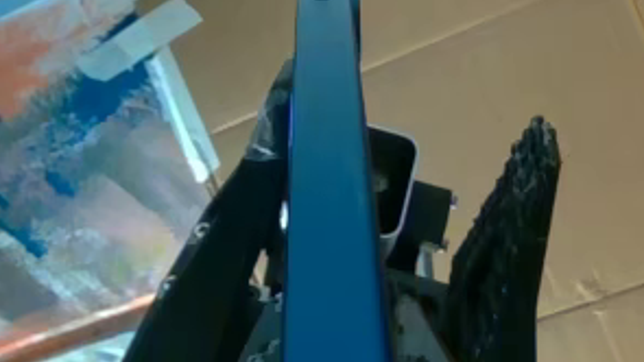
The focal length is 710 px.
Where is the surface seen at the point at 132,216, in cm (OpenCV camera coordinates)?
(-27.9, 5.1, 105.6)

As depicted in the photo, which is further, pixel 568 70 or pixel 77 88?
pixel 77 88

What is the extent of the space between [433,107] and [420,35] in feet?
0.320

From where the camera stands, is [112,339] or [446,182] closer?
[446,182]

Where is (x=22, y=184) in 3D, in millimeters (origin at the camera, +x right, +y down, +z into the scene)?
(-455, 3, 1083)

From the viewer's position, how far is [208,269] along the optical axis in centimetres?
15.3

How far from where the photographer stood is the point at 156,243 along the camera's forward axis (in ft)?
3.455

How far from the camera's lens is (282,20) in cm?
97.2

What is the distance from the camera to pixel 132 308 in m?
1.076

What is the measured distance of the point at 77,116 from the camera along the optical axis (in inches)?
41.40

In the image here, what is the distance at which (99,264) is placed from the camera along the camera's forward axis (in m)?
1.077

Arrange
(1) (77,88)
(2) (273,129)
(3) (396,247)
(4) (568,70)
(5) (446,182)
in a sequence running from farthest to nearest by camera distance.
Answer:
(1) (77,88) → (5) (446,182) → (4) (568,70) → (3) (396,247) → (2) (273,129)

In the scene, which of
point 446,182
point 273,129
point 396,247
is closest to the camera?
point 273,129

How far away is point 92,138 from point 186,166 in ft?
0.505

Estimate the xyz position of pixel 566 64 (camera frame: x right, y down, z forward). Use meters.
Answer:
(0.310, -0.149, 0.886)

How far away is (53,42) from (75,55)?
0.042 meters

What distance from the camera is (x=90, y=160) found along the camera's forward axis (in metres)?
1.056

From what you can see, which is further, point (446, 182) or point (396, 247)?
point (446, 182)

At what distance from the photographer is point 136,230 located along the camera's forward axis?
1.057 metres

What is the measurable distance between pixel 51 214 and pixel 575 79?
77.5 centimetres

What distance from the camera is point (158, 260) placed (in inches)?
41.52

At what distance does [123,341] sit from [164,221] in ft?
0.634

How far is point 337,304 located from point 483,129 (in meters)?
0.878
